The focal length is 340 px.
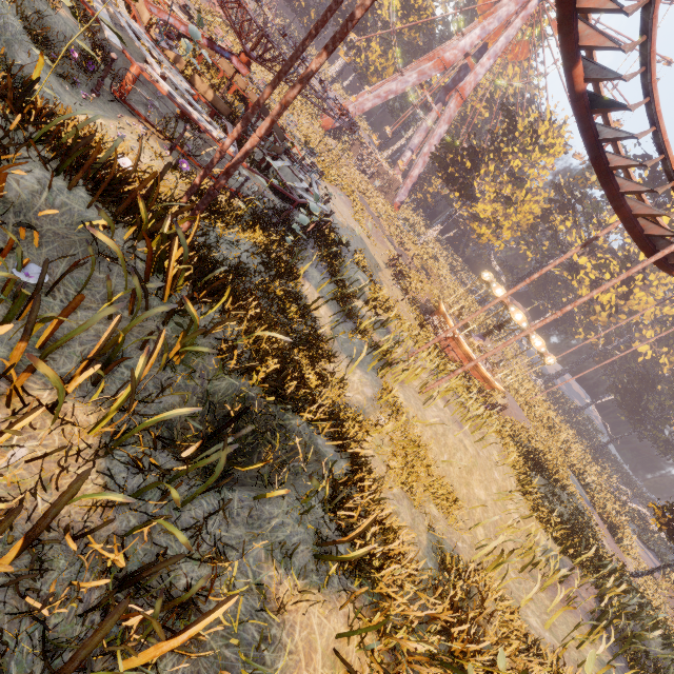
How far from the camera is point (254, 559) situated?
12.0ft

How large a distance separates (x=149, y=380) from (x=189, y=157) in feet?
31.5

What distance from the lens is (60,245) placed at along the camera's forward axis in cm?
410

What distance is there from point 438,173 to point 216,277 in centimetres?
3924

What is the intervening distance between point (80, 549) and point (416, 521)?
6.87m

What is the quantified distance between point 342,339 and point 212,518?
8358 millimetres

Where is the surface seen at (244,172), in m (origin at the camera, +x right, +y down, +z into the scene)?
(-3.54, -6.33, 12.94)

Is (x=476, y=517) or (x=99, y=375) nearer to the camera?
(x=99, y=375)

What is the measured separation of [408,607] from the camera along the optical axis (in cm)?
426

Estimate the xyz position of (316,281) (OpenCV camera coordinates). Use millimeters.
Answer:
(-750, -2019, 12305)

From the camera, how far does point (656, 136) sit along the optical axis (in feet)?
26.7

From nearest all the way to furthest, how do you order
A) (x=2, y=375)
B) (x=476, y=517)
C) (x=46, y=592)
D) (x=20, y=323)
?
1. (x=46, y=592)
2. (x=2, y=375)
3. (x=20, y=323)
4. (x=476, y=517)

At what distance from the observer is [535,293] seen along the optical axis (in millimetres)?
67000

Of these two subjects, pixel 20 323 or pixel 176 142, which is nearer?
pixel 20 323

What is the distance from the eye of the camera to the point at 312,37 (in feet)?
21.8

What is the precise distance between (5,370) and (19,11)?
968cm

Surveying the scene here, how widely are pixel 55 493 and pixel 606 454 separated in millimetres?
77263

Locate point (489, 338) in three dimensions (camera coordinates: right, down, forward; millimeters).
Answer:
(19333, 201, 42812)

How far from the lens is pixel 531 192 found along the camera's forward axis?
3772 cm

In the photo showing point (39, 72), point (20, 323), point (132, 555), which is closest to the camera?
point (132, 555)

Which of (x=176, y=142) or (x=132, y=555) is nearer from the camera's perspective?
(x=132, y=555)

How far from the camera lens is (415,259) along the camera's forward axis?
42812 millimetres

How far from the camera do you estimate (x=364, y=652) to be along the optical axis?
134 inches
